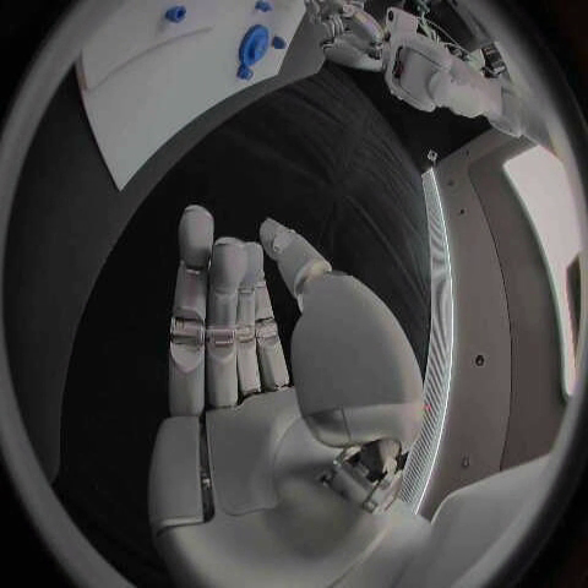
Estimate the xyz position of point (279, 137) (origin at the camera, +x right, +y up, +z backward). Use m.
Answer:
(-0.054, 0.722, -0.793)

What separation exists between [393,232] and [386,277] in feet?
1.28

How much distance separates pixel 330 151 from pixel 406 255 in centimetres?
91.0

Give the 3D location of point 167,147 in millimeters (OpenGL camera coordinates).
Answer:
(-173, 166, -160)

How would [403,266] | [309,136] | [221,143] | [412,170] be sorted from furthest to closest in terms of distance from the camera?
[412,170], [403,266], [309,136], [221,143]

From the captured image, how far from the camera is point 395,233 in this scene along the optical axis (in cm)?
114.7

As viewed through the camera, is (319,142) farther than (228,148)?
Yes

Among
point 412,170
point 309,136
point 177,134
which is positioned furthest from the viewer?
point 412,170

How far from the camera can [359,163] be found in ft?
3.59

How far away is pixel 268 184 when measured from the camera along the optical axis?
2.347 ft

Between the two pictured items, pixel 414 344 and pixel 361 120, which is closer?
pixel 414 344

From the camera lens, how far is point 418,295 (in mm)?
1193

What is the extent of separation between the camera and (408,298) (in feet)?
3.60

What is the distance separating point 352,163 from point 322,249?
733 millimetres

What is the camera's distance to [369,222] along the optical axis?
1.00m

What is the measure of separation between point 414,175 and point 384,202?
1.51 m

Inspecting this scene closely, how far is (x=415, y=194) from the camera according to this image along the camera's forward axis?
163.8cm

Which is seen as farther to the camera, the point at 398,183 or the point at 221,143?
the point at 398,183

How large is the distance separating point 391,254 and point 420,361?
2.539 feet

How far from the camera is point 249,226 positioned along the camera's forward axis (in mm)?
646

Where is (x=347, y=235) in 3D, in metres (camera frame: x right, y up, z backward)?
(0.329, 0.263, -0.879)

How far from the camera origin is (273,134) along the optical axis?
2.557 feet

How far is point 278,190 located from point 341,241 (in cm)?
39.1
